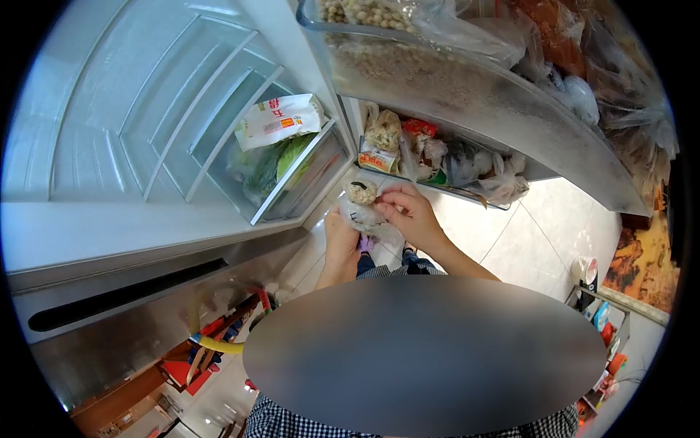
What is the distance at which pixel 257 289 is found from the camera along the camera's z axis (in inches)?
52.08

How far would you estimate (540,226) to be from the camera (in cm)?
119.4

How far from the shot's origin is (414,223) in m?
0.309

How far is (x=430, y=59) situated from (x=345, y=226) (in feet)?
0.875

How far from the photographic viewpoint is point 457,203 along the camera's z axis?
122.1cm

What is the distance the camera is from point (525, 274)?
4.058ft

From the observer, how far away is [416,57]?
89mm

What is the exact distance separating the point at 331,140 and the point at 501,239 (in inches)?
49.44

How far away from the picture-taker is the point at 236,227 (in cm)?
69.4

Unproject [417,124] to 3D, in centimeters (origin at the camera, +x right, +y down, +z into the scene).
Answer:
(17.4, -20.2, 47.6)

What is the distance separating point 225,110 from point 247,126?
34.1 cm

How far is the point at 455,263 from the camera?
11.72 inches

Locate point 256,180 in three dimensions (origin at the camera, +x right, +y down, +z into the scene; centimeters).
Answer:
(-33.2, -11.7, 81.5)

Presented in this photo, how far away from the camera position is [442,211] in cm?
125.4

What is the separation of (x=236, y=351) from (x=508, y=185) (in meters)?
0.960

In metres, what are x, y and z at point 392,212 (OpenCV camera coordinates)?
(0.072, 0.002, 0.323)

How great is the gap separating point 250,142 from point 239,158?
318 mm
